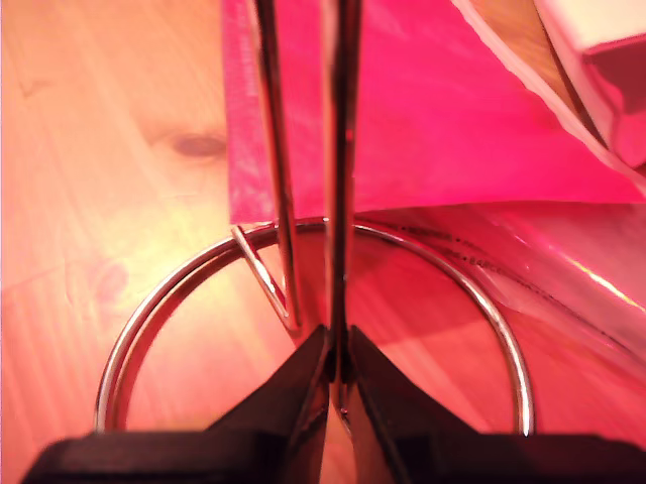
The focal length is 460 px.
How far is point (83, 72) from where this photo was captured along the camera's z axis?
273mm

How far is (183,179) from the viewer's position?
0.214m

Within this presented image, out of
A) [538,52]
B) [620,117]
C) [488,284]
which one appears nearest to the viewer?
[488,284]

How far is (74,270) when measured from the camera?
183 millimetres

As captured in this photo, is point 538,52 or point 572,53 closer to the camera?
point 572,53

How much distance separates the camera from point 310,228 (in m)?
0.193

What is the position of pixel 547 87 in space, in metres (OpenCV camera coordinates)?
(0.114, -0.082, 0.240)

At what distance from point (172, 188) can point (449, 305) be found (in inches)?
5.25

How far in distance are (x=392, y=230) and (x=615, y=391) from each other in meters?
0.094

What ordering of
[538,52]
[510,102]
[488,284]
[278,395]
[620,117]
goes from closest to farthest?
[278,395]
[488,284]
[620,117]
[510,102]
[538,52]

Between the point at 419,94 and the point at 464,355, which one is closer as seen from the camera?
the point at 464,355

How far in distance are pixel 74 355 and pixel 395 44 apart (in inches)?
8.96

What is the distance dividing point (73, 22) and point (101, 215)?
0.634ft

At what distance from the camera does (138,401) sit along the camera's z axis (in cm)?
15.0

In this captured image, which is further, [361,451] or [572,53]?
[572,53]

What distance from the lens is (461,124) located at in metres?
0.222

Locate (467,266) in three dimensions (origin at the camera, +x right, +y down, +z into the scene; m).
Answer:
(0.053, 0.009, 0.177)

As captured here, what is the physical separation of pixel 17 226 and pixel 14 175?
1.39 inches

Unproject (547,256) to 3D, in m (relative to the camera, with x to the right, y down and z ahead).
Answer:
(0.083, 0.005, 0.176)

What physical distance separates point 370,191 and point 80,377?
0.128 m

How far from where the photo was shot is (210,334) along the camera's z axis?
16.4 centimetres

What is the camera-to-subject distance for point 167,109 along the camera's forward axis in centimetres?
24.8

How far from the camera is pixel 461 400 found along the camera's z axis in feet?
0.484
